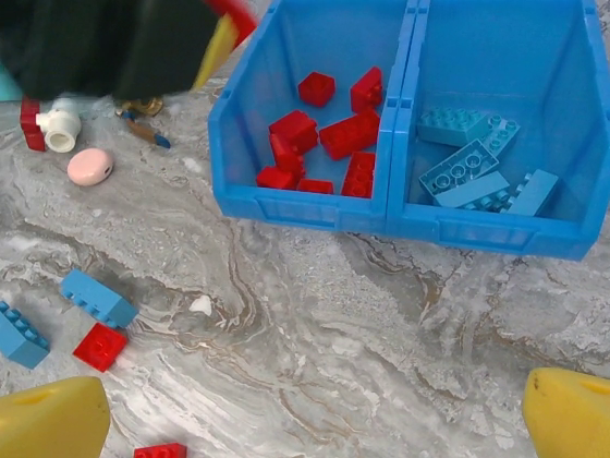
Give me the depth of the blue bin near (402, 218). Roughly is fine. Reply in plain English.
In this image, the depth of the blue bin near (402, 218) is roughly 338 millimeters.
Give me the depth of point (68, 442). Roughly is fine. Reply in plain English.
In this image, the depth of point (68, 442) is roughly 80 millimeters.
Give me the depth of point (123, 289). Roughly is fine. Reply in plain English.
In this image, the depth of point (123, 289) is roughly 400 millimeters.
Give me the depth of point (526, 25). Roughly is fine. Reply in plain English.
In this image, the depth of point (526, 25) is roughly 408 millimeters.
Give me the depth of point (217, 413). Roughly is fine. Reply in plain English.
In this image, the depth of point (217, 413) is roughly 323 millimeters.
Give me the depth of point (575, 53). Roughly is fine. Reply in plain English.
In this image, the depth of point (575, 53) is roughly 368 millimeters.
what depth is point (538, 275) at
Roughly is fine. Reply in plain English.
Point (538, 275) appears at a camera distance of 350 millimeters.
Work out how far point (68, 442) is from the blue bin near (402, 218). Roughly is fine. Reply in plain English.
The real-world distance between point (68, 442) and the blue bin near (402, 218) is approximately 289 millimeters.
